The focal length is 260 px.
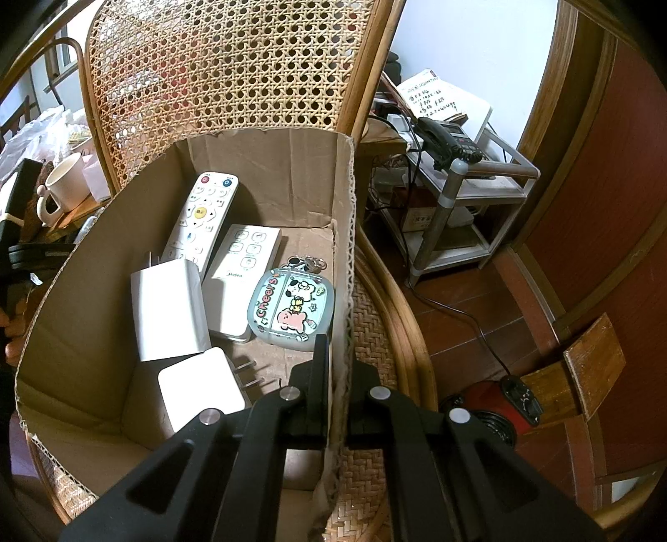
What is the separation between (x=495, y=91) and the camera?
1.723 ft

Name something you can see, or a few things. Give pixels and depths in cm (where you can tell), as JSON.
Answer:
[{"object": "telephone", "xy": [445, 142], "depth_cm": 46.7}, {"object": "long white remote", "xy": [204, 217], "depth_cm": 19.8}, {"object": "keyring", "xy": [316, 264]}, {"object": "cardboard box", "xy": [345, 234]}, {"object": "flat white remote", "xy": [244, 271], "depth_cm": 20.1}]

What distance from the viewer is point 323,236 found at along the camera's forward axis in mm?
246

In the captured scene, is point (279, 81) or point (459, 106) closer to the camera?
point (279, 81)

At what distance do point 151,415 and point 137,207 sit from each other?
0.157 m

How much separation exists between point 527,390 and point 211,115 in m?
0.687

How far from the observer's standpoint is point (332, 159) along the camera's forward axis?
19.6cm

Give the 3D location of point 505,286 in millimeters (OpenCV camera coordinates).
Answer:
(628, 33, 780)

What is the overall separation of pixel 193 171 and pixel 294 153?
102 mm

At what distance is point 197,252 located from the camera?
0.189 m

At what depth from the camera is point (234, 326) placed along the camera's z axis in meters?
0.174

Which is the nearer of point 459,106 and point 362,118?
point 362,118

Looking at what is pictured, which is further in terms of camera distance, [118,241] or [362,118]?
[362,118]

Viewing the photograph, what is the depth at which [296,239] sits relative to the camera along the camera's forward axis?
0.797ft

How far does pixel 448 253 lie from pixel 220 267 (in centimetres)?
70.4

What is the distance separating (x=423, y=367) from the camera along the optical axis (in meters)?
0.177

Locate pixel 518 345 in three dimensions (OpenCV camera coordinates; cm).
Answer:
(60.7, 22.3, 65.4)

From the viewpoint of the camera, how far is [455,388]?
0.587 metres
